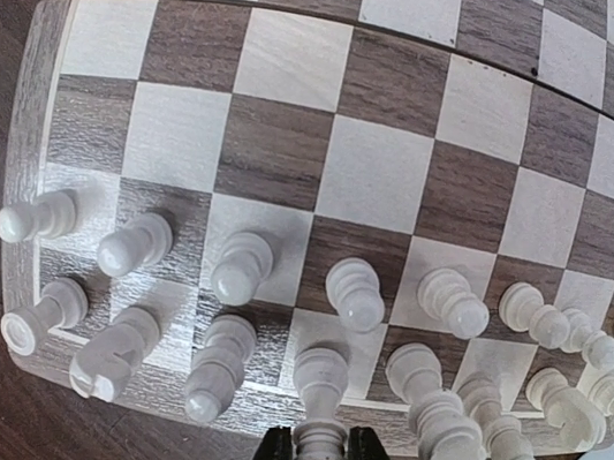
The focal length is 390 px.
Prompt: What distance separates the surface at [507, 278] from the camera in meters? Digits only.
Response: 0.118

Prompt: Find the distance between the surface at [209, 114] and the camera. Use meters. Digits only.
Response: 0.109

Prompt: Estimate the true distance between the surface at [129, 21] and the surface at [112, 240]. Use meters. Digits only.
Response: 0.070

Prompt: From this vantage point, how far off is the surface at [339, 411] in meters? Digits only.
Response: 0.127

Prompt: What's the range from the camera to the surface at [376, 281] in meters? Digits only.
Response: 0.110

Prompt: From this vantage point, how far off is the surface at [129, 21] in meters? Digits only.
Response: 0.103

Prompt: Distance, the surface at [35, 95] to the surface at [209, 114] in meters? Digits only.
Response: 0.065

